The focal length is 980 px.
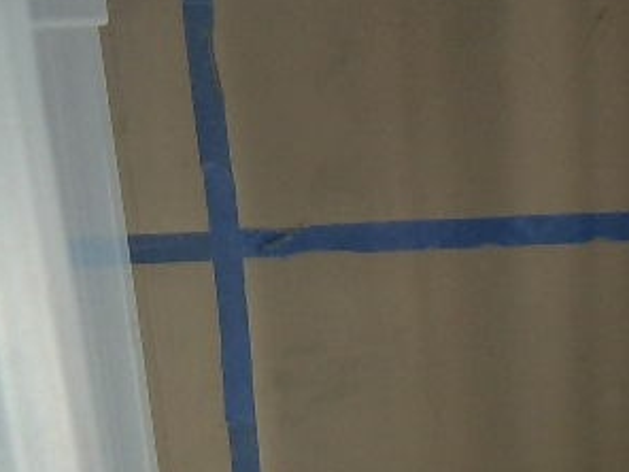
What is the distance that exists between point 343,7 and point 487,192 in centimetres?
7.3

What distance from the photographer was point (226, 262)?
33.2 centimetres

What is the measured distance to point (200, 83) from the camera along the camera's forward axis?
0.32m

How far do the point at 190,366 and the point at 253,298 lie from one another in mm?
34

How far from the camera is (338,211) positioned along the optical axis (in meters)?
0.32

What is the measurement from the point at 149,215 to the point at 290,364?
6.8 centimetres

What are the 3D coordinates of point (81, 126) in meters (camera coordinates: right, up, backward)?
(-0.073, 0.034, -0.326)

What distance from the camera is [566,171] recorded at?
0.31 m

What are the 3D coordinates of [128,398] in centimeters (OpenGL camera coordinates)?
(-6.2, -5.5, -34.2)

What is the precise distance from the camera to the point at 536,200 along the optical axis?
313mm

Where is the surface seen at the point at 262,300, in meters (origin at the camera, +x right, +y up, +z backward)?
(-0.017, -0.022, -0.333)

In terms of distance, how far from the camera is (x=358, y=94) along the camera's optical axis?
1.033 feet

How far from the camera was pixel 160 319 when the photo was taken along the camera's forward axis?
340 millimetres

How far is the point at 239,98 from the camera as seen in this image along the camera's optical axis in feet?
1.05

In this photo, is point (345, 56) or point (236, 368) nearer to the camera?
point (345, 56)

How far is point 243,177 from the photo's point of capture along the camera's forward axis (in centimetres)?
32.5

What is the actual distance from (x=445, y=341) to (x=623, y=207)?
0.07 metres

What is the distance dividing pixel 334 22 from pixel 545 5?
6.5cm
